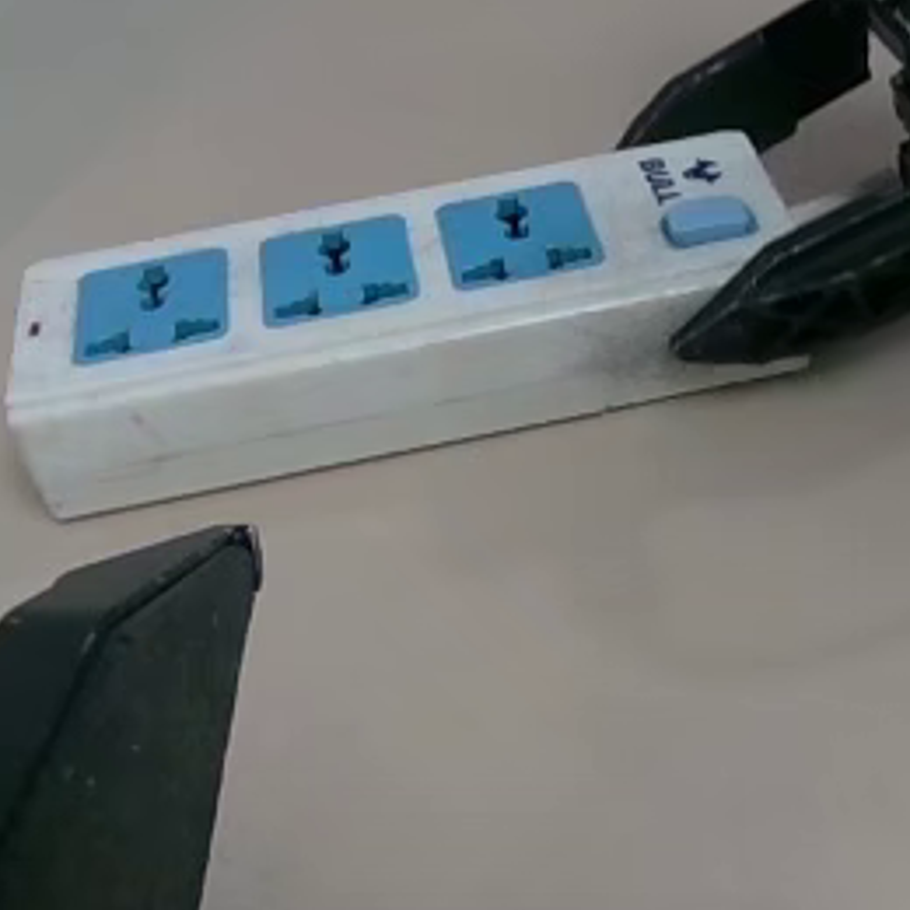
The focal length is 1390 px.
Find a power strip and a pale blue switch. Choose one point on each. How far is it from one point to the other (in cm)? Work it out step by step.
Power strip: pixel (250, 351), depth ≈ 29.1 cm
Pale blue switch: pixel (701, 218), depth ≈ 30.6 cm
Difference in the image plane ≈ 10.1 cm
Depth difference = 30.6 − 29.1 = 1.5 cm
Straight-line distance = √(difference in the image plane² + depth difference²) = √(10.1² + 1.5²) = 10.2 cm
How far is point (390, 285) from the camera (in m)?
0.302
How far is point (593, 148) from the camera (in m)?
0.381
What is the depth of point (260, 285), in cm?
30.5
